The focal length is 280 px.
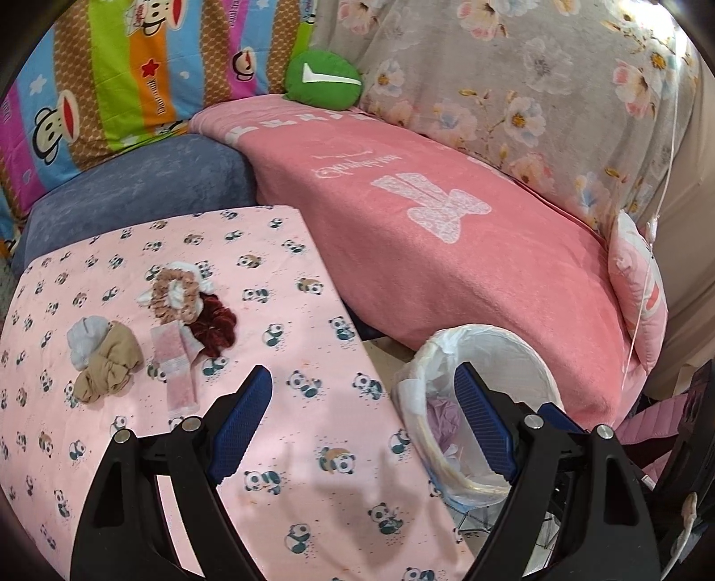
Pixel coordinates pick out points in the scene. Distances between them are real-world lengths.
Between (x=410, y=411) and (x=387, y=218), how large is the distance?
319 mm

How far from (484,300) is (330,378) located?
26.8cm

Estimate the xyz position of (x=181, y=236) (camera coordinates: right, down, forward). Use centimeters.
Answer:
(-29.8, -9.2, 37.3)

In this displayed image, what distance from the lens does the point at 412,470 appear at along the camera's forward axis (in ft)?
0.763

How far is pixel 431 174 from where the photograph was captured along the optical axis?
2.127 feet

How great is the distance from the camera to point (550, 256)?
52.0cm

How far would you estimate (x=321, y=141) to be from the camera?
2.146ft

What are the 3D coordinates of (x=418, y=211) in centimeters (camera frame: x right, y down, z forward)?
(10.0, -14.9, 48.4)

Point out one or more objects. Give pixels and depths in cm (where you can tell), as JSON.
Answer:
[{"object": "floral backrest", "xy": [536, 90], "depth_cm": 56.8}, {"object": "pink paper strip", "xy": [177, 362], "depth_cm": 23.0}, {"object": "pink blanket", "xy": [425, 233], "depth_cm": 44.8}, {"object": "tan scrunchie", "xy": [174, 295], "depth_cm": 25.3}, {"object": "blue-grey seat", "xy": [134, 192]}, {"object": "striped monkey-print cover", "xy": [112, 76]}]

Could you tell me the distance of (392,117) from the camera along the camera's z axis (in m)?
1.002

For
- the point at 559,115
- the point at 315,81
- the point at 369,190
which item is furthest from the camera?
the point at 315,81

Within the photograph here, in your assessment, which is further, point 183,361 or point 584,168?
point 584,168

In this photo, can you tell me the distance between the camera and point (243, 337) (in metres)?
0.292

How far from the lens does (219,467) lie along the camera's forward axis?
0.208 feet

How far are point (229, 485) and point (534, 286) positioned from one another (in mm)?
535

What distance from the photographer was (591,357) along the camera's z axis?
349mm

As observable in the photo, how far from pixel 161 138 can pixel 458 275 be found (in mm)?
1045

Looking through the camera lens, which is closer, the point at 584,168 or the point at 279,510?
the point at 279,510
